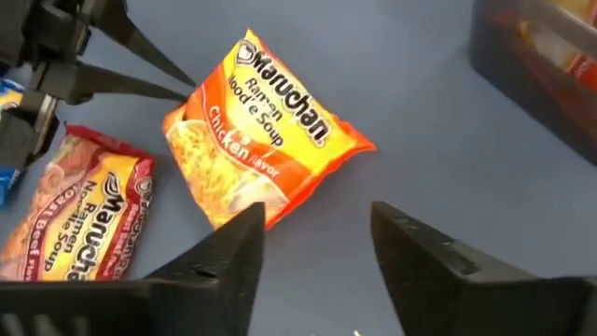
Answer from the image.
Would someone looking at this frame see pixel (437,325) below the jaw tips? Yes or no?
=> Yes.
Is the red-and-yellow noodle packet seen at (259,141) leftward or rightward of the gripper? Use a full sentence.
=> In the photo, the red-and-yellow noodle packet seen at (259,141) is found to the left of the gripper.
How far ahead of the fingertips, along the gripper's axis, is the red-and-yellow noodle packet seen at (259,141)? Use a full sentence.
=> Projected onto the approach axis, the distance from the fingertips to the red-and-yellow noodle packet seen at (259,141) comes to 10 centimetres.
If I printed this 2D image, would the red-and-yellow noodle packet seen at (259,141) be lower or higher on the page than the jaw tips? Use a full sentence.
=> In the 2D image, the red-and-yellow noodle packet seen at (259,141) appears higher than the jaw tips.
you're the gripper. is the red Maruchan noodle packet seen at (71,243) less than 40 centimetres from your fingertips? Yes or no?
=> Yes.
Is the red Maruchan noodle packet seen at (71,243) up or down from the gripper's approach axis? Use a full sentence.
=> To aim directly at the red Maruchan noodle packet seen at (71,243), the end effector must shift, in its own frame, down.
